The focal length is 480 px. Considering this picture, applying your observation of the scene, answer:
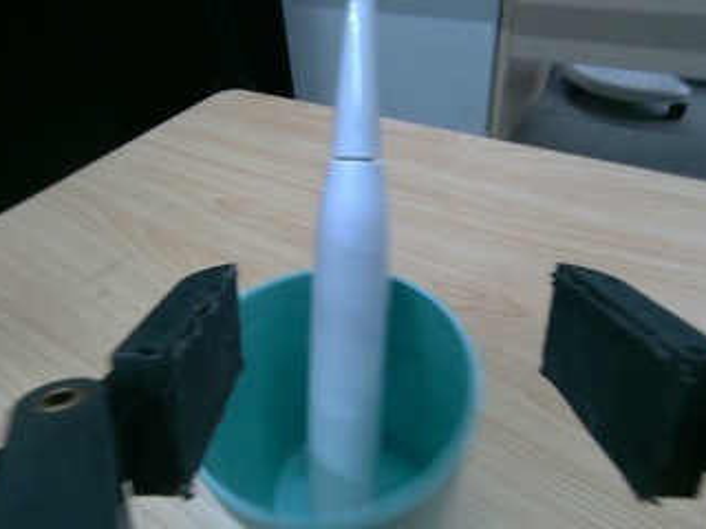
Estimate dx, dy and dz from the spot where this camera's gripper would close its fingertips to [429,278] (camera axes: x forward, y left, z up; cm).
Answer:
(19.1, -3.9, -0.3)

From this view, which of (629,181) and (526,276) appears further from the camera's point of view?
(629,181)

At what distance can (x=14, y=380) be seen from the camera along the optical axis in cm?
27.4

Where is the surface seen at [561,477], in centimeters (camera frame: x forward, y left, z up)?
(20.6, -9.0, -9.2)

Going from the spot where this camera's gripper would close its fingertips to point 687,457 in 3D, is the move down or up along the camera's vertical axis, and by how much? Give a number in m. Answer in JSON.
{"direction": "down", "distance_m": 0.021}

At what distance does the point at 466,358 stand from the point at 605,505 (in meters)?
0.102

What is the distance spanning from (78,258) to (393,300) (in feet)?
0.896

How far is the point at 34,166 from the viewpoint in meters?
1.016

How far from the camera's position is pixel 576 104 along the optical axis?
5.535 ft

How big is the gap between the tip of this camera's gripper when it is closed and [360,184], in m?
0.045

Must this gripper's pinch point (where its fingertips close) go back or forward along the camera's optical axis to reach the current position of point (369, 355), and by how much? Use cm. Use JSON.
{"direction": "forward", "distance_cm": 4.5}

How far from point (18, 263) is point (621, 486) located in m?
0.404

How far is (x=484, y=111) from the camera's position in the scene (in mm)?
1338

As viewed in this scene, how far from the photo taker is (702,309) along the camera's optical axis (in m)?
0.268

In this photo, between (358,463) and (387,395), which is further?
(387,395)

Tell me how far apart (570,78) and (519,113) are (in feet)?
1.103

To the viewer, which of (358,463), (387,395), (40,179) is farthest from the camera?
(40,179)

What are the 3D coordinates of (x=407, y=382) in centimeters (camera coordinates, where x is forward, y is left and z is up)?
(20.1, -2.3, -4.9)

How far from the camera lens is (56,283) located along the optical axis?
333 mm

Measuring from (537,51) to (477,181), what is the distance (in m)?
1.008

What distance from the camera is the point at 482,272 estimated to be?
30.4cm

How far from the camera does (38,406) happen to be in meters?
0.062

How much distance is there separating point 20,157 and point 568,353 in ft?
3.878

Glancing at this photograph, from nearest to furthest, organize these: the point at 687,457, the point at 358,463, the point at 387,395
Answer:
the point at 687,457 < the point at 358,463 < the point at 387,395

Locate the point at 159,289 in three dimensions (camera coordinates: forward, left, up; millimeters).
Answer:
(318, 128, -17)

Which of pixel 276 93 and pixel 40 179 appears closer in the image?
pixel 40 179

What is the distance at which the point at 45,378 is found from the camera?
0.273 meters
